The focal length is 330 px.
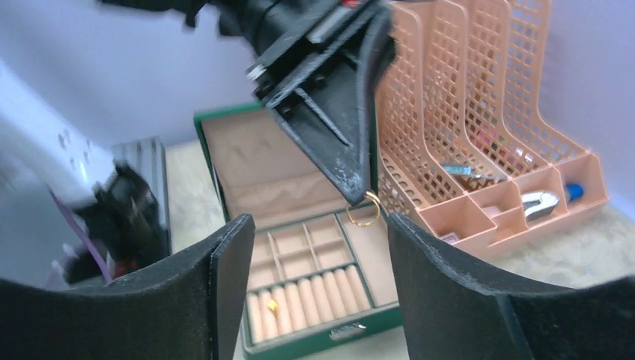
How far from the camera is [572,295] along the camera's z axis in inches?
1.66

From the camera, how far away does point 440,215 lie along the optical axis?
46.4 cm

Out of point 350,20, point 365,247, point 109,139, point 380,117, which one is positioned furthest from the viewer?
point 109,139

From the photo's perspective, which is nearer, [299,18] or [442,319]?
[442,319]

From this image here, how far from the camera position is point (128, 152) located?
2.263 ft

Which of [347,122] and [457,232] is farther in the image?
[457,232]

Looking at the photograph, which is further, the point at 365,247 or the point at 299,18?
the point at 365,247

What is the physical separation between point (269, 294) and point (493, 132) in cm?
48.5

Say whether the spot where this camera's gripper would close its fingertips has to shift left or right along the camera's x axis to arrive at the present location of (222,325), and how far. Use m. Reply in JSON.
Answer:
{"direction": "left", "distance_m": 0.030}

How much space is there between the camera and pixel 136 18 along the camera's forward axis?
567 mm

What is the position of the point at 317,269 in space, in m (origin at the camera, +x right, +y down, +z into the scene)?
(-0.009, 0.108, 0.421)

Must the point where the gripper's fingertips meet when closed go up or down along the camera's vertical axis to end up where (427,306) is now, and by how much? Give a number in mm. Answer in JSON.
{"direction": "down", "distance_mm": 19}

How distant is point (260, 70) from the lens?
0.650 feet

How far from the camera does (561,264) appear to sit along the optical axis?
18.55 inches

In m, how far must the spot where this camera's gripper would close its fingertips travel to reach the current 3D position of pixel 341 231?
0.320

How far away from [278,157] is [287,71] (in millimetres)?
244

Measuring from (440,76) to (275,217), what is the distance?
1.203 ft

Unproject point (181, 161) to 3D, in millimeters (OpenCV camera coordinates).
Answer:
(-294, -50, 671)

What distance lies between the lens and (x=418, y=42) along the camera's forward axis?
460 mm

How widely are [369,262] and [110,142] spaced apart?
61.4 cm

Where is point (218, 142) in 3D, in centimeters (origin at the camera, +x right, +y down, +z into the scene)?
(-13.2, -5.4, 40.8)

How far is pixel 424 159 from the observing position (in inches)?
21.00

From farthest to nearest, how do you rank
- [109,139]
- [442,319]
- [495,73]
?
[109,139] → [495,73] → [442,319]

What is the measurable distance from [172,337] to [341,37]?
186 mm

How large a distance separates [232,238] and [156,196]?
558 millimetres

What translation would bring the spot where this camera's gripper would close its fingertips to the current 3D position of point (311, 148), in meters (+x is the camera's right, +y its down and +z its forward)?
(-0.006, -0.039, 0.060)

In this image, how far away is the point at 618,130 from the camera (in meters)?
0.524
